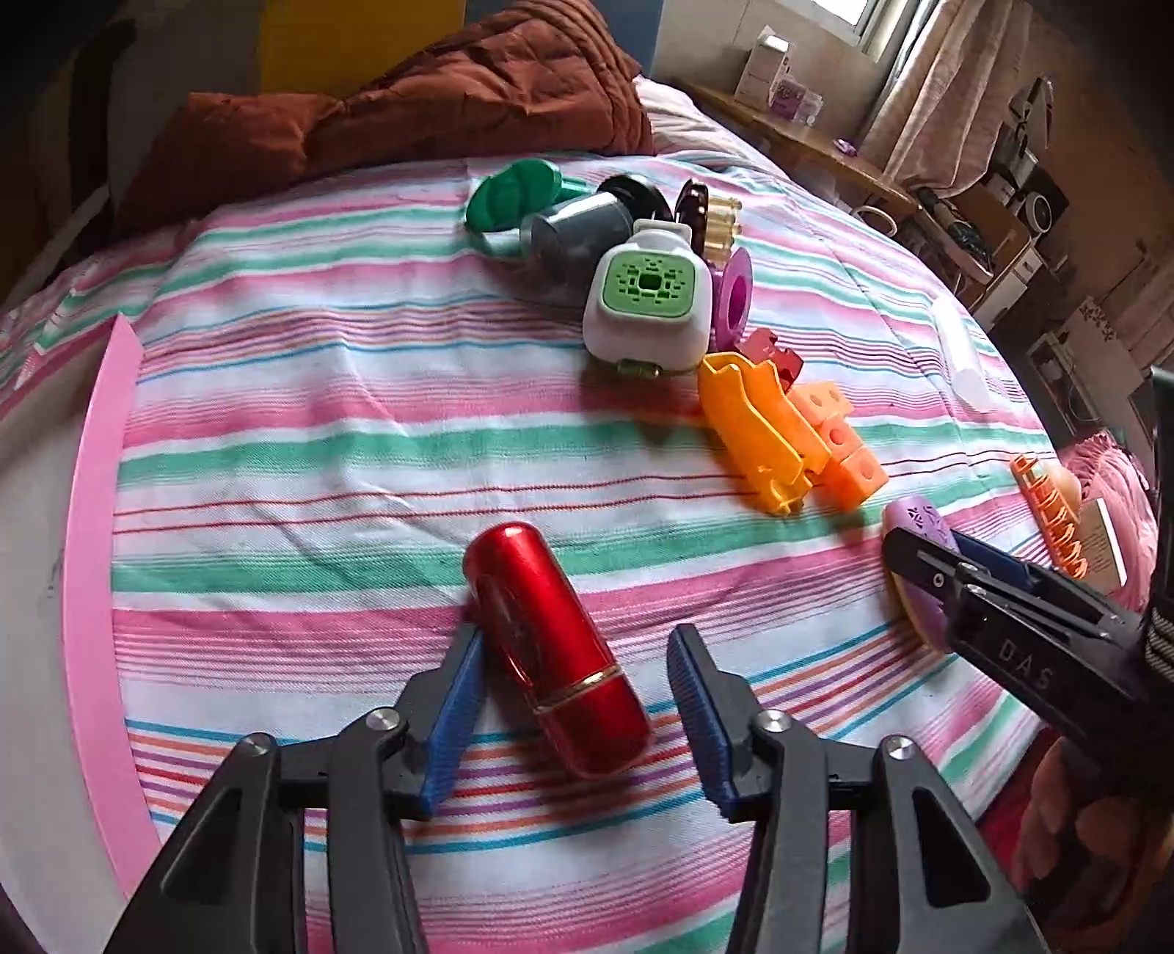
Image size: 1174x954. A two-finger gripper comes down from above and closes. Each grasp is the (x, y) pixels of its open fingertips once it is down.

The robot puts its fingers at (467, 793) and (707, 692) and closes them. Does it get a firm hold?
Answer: Yes

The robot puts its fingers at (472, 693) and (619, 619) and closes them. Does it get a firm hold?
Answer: Yes

